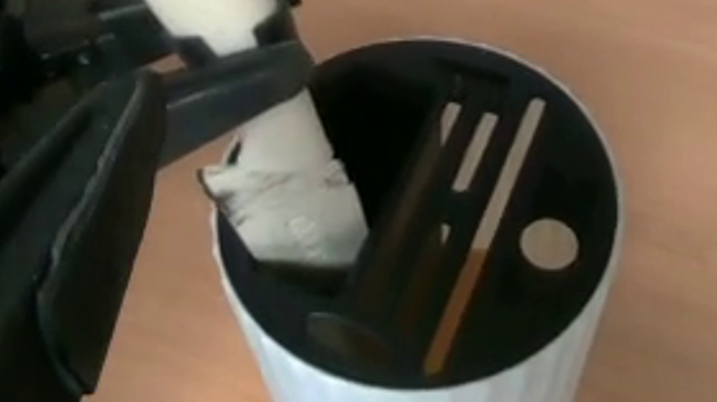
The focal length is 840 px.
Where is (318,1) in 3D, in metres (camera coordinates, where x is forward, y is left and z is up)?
(0.657, 0.031, 0.159)

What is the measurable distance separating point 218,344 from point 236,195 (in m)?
0.236

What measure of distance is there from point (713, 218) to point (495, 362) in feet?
0.997

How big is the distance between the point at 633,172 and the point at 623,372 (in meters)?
0.138

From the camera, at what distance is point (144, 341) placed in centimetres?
51.8

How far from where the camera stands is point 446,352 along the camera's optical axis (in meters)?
0.290

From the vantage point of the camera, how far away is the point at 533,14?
2.095ft

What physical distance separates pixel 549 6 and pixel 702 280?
0.251m

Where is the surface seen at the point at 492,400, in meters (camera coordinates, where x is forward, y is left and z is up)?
(0.304, -0.048, -0.070)

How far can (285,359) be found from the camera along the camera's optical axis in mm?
299

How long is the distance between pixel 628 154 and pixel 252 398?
0.938ft

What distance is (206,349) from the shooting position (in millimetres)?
513

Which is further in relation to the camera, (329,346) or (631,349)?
(631,349)

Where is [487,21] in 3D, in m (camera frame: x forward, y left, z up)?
(0.635, -0.101, 0.140)

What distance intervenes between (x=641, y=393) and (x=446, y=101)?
0.796 feet

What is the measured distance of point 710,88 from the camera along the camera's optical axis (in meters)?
0.578

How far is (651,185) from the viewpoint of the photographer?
54.3 cm

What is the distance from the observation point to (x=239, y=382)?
0.500 meters

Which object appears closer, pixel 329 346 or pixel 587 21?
pixel 329 346

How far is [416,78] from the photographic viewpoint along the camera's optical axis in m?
0.335
